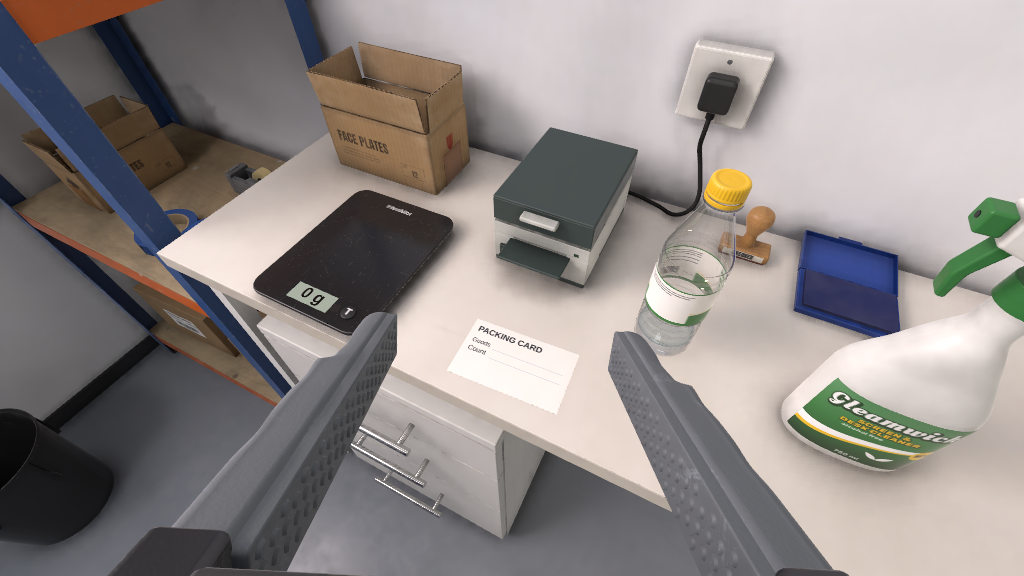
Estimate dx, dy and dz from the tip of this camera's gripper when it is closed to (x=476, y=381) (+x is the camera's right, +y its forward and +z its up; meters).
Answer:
(-0.035, 0.303, -0.079)

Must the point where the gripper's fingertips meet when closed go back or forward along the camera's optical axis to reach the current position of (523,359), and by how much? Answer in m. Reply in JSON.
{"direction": "forward", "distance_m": 0.321}

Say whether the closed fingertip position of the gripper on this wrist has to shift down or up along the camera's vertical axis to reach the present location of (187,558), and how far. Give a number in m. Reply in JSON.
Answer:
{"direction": "down", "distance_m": 0.018}

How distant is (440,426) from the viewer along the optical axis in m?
0.605

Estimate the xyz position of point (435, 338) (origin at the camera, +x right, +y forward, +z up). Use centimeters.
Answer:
(-8.8, 50.6, -5.8)

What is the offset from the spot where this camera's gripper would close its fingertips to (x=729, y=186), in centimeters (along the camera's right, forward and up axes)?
(17.0, 17.1, 9.9)

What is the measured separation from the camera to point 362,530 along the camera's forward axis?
41.27 inches

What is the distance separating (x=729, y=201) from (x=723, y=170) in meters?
0.028

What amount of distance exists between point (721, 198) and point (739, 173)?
0.028 m

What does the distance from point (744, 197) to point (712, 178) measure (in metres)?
0.028

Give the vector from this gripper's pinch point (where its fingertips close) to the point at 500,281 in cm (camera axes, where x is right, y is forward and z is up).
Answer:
(-1.2, 39.5, 2.9)

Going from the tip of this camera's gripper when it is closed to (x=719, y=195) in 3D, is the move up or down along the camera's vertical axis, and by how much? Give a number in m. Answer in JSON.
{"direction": "up", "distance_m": 0.093}

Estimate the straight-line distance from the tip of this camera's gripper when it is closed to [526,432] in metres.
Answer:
0.297

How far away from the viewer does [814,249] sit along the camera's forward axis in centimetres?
59.1

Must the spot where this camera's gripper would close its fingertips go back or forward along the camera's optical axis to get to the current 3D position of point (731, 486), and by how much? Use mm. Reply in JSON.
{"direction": "back", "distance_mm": 77}

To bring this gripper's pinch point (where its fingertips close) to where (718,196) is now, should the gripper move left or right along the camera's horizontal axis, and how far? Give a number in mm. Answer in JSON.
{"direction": "right", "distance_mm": 164}

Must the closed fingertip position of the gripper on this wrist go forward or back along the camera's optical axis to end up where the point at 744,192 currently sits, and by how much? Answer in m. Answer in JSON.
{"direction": "forward", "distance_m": 0.169}

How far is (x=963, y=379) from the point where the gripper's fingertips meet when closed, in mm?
350

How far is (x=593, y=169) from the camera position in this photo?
21.08 inches

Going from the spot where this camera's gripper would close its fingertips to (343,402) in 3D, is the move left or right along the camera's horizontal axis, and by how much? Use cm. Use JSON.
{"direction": "left", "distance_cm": 3.9}
